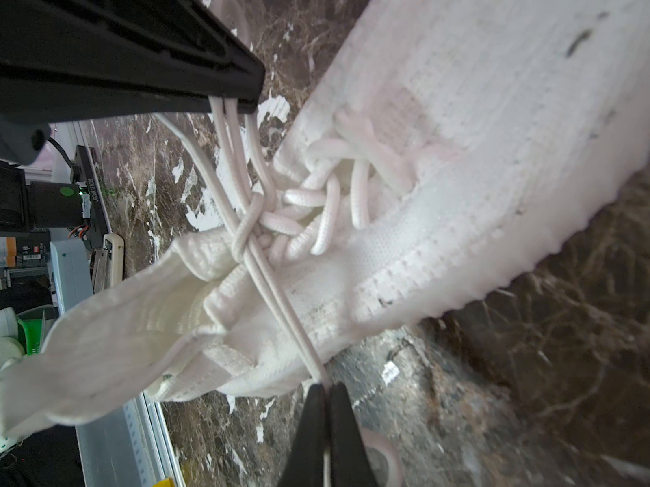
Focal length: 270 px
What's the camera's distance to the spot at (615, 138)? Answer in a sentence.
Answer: The spot at (615, 138) is at a depth of 6.0 cm.
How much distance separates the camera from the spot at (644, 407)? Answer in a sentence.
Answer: In this image, the depth of the spot at (644, 407) is roughly 7.5 cm.
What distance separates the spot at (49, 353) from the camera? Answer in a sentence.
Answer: The range from the camera to the spot at (49, 353) is 9.4 cm.
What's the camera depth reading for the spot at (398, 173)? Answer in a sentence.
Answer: The distance from the camera to the spot at (398, 173) is 8.2 cm.
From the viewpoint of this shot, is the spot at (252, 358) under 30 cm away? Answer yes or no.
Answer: Yes
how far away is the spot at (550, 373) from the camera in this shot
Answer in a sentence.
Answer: The depth of the spot at (550, 373) is 8.8 cm.
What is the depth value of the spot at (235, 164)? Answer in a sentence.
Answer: Looking through the camera, the spot at (235, 164) is about 9.9 cm away.
